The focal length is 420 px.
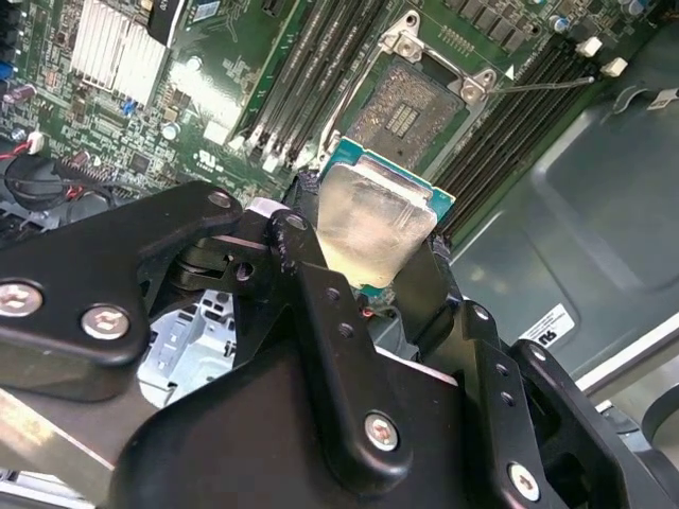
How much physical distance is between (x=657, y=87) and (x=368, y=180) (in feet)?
0.613

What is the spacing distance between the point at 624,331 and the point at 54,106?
32.6 cm

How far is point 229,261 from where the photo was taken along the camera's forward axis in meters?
0.105

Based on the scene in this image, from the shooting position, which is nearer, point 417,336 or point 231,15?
point 417,336

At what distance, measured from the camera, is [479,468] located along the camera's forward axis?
0.069m

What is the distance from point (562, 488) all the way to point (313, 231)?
8.2 centimetres

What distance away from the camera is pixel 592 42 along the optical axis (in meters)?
0.216

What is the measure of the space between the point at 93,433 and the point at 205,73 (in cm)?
23.2

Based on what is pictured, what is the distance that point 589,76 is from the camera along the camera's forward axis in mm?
238

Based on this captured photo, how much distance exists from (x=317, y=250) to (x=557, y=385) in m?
0.067

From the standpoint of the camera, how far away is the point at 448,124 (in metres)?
0.257

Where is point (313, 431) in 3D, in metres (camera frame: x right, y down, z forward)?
(-0.004, 0.028, 0.065)

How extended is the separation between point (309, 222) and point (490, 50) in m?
0.183

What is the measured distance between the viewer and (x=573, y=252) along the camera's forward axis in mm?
217

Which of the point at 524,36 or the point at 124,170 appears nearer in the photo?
the point at 524,36

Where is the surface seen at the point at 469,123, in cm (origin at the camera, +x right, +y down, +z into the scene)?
(8.1, -7.9, 25.7)

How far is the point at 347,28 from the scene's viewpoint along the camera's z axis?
228mm

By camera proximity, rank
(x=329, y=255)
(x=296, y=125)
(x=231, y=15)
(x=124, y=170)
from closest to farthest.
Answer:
(x=329, y=255)
(x=231, y=15)
(x=296, y=125)
(x=124, y=170)

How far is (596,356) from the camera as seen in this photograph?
0.173 metres

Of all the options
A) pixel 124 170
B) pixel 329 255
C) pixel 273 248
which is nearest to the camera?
pixel 273 248

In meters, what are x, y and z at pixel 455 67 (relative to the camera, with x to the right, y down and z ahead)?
(0.066, -0.104, 0.234)

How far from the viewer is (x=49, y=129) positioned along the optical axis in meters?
0.264

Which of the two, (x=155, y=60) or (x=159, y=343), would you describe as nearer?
(x=155, y=60)
